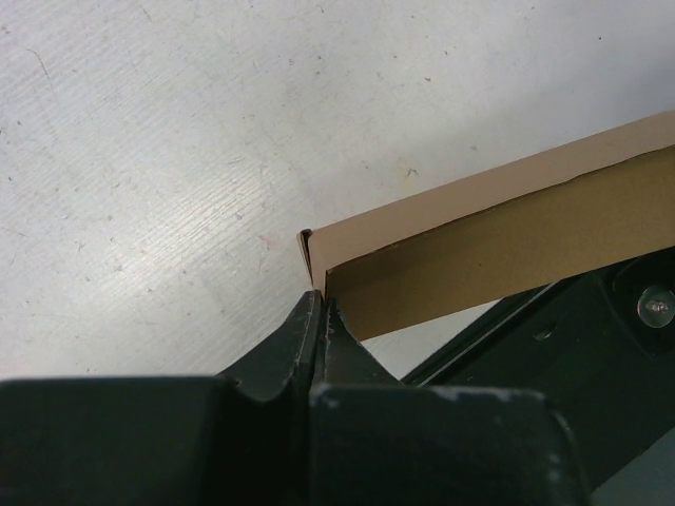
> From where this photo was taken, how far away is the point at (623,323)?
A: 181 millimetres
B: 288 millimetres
B
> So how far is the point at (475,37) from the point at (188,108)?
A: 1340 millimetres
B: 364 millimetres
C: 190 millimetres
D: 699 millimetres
C
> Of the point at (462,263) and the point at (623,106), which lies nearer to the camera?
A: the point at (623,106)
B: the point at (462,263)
B
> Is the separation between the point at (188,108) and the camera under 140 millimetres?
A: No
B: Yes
A
